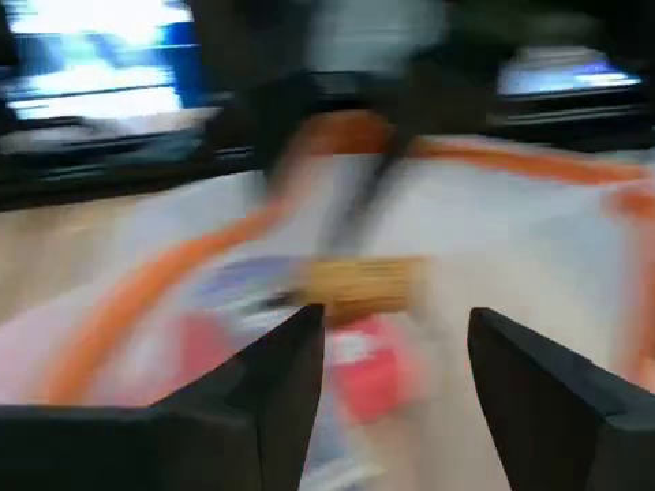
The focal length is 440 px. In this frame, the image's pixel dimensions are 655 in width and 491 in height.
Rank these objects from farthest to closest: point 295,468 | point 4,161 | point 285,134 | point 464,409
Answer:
1. point 4,161
2. point 464,409
3. point 285,134
4. point 295,468

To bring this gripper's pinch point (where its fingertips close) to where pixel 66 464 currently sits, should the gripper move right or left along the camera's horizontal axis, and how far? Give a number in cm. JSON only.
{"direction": "left", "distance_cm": 3.9}

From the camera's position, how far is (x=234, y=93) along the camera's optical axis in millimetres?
133

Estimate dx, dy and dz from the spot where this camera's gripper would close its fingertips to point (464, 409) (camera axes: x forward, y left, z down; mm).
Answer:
(98, -48, 59)

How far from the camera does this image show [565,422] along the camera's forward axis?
0.200 ft

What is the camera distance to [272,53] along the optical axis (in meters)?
0.13

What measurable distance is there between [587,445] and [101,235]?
348mm

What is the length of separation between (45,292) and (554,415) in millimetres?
312

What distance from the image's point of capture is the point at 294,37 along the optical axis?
0.13 m

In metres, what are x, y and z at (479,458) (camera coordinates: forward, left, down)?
(0.185, -0.066, 0.093)

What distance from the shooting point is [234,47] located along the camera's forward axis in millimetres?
127

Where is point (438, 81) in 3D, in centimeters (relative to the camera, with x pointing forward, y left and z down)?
(12.1, -3.1, -4.6)

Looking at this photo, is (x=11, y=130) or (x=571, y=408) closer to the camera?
(x=571, y=408)

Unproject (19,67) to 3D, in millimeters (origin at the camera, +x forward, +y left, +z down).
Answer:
(325, 216, -125)

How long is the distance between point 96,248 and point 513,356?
0.32m

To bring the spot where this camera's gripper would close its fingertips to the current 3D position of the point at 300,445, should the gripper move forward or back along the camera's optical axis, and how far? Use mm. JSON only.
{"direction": "back", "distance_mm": 29}

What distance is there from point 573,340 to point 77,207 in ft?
1.22

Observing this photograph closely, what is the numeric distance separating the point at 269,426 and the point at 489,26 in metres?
0.11

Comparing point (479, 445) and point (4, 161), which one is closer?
point (479, 445)

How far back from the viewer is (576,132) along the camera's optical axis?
419 millimetres

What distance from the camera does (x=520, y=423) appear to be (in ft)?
0.24

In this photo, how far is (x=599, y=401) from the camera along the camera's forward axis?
58mm

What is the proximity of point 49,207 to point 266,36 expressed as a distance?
0.32 metres

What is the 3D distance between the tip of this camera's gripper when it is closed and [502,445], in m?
0.04

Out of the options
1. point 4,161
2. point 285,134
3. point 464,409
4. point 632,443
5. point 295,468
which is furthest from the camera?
point 4,161

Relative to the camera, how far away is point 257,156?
14.6 cm

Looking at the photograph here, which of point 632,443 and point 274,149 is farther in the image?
point 274,149
